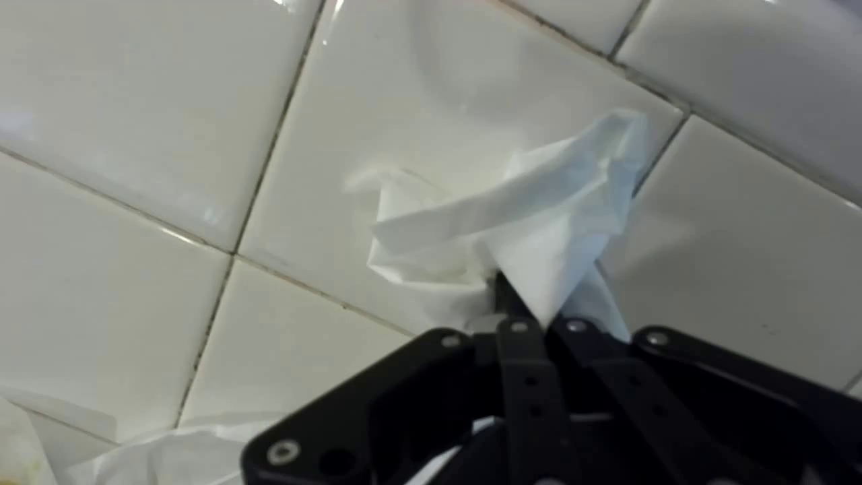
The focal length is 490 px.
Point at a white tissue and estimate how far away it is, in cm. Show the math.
Pixel: (531, 228)
Endpoints: (377, 215), (624, 224)
Span in the image = √((624 - 377)² + (224 - 215)²) = 247 px
True span ≈ 7.8 cm
Depth = focal length · true span / span in the image = 490 · 7.8 / 247 = 15.5 cm
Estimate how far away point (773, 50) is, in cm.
13.8
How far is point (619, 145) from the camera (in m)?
0.149
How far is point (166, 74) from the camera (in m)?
0.153
